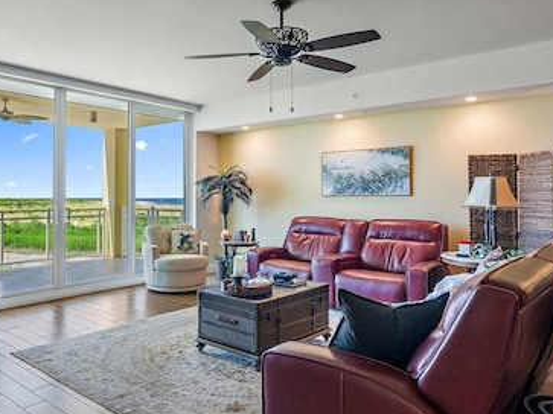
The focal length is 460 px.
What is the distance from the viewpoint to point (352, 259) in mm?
5610

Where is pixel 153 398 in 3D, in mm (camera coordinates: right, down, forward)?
(-787, 1197, 2894)

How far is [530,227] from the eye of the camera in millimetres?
5054

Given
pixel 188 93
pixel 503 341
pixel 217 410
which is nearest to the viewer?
pixel 503 341

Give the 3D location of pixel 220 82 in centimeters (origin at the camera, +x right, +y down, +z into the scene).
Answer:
(-73, -158, 574)

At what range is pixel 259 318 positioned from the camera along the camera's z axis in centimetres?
349

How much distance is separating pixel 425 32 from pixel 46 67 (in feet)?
12.9

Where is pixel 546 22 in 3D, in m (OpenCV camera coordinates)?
(2.14, -1.51, 4.03)

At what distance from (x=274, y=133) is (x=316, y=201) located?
1279 millimetres

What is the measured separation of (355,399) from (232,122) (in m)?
5.41

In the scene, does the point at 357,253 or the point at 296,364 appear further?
the point at 357,253

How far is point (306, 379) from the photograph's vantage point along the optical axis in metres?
2.01

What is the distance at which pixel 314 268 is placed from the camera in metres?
5.41

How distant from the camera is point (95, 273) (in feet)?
20.8

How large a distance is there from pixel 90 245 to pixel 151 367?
3.50 meters

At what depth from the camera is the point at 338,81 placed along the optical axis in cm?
578

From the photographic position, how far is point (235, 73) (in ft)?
17.5

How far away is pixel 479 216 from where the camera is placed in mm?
5417

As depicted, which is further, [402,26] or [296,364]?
[402,26]

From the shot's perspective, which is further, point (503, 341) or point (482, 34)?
point (482, 34)

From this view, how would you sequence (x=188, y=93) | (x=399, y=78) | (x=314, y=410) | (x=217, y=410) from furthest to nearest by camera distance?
(x=188, y=93) → (x=399, y=78) → (x=217, y=410) → (x=314, y=410)

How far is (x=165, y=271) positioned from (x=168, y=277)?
3.6 inches

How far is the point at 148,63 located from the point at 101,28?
1112 millimetres
